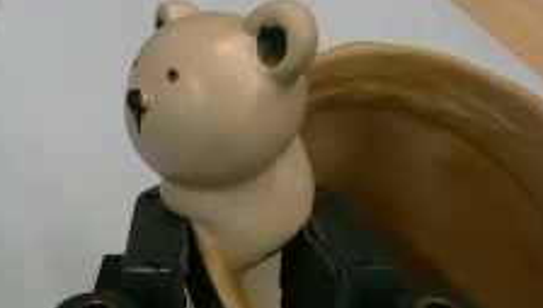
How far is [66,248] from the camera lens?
20.1 cm

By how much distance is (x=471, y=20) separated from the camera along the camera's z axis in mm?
317

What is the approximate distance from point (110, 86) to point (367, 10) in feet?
0.490

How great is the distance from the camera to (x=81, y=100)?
0.244 metres

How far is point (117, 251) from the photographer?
0.205m

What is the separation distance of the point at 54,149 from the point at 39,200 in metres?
0.027

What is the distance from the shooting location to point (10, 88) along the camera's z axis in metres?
0.242

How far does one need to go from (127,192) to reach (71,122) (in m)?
0.047

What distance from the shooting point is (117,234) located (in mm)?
209

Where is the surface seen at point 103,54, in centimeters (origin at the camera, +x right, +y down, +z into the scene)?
(-8.6, -5.1, 26.3)

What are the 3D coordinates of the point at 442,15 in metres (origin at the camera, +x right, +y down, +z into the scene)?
(0.092, -0.076, 0.316)

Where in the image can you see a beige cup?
(524, 229)

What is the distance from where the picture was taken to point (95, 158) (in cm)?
22.8

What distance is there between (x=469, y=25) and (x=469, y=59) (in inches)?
1.03

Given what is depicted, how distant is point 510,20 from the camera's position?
35.3cm
